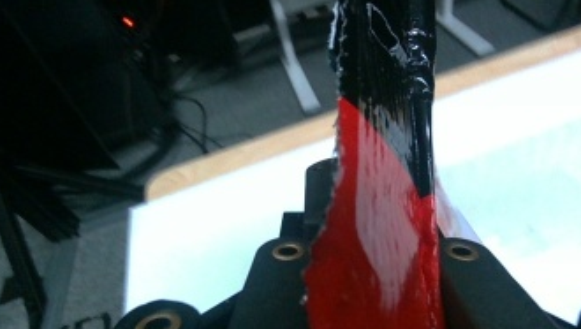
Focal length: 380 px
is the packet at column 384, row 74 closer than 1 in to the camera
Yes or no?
no
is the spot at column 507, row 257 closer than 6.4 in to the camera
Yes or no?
no
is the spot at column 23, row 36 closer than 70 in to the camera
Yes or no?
yes
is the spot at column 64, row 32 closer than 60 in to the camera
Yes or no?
yes
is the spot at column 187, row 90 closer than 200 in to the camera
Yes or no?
yes
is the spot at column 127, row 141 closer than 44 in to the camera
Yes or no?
no
